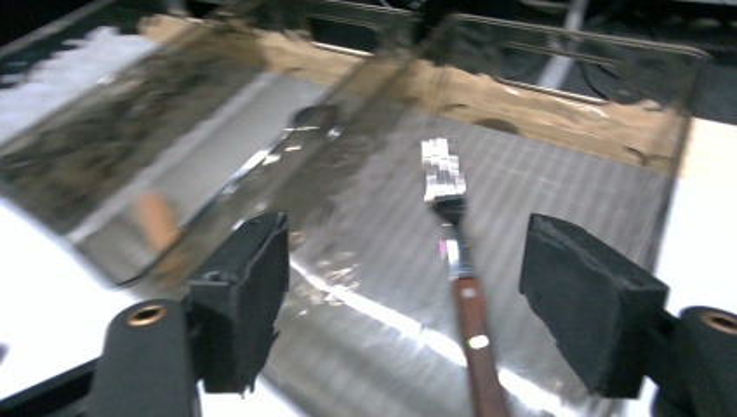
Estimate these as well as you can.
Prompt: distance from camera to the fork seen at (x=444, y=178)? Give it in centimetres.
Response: Approximately 27.1 cm

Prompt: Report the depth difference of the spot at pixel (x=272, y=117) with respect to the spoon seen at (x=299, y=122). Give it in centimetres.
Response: Approximately 13.6 cm

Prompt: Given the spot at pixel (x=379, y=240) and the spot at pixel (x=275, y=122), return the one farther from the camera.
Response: The spot at pixel (x=275, y=122)

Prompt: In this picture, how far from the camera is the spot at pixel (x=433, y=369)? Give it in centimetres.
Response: Approximately 19.2 cm

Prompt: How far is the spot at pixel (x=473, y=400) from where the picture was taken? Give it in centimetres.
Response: Approximately 17.7 cm

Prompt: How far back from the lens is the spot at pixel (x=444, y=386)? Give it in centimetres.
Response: Approximately 18.7 cm

